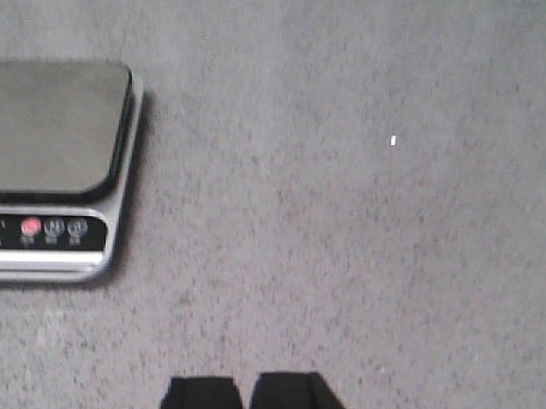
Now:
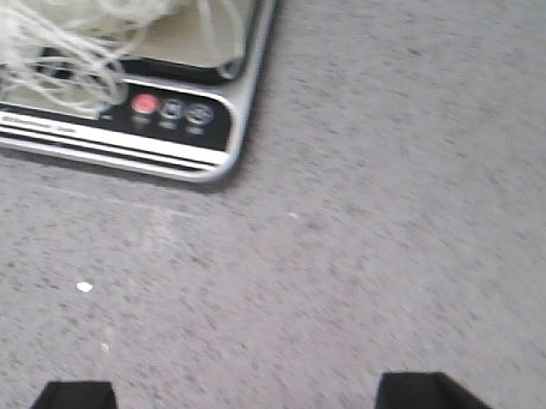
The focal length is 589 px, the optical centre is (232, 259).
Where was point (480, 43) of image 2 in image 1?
[302, 147]
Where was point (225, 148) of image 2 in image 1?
[102, 250]
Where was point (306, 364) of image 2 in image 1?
out of view
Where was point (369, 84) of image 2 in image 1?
[218, 188]
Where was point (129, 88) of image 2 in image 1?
[15, 218]
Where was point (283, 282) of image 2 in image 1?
[162, 350]
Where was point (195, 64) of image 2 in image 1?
[67, 189]
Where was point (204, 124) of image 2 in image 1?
[83, 235]
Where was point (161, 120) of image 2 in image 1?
[45, 238]
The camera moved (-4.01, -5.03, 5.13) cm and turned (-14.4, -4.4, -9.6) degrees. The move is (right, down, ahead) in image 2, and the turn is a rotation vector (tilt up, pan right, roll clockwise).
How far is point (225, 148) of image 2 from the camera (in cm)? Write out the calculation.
Same point in image 1: (102, 250)
Lens distortion: small
Without the rotation = (102, 250) rotated by (14.4, 4.4, 9.6) degrees = (161, 81)
Parallax in y = 81 - 148 = -67 px
Pixels from centre = 81 - 259 = -178 px
Depth = (focal length * move down - pixels from centre * move ahead) / parallax = (589 * (-5.03) - (-178) * 5.13) / (-67) = (-2962.67 - (-913.14)) / (-67) = -2049.53 / (-67) = 30.6 cm
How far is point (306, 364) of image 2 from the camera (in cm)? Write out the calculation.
Same point in image 1: out of view, so can't triangulate
Depth by eye: about 27.6 cm
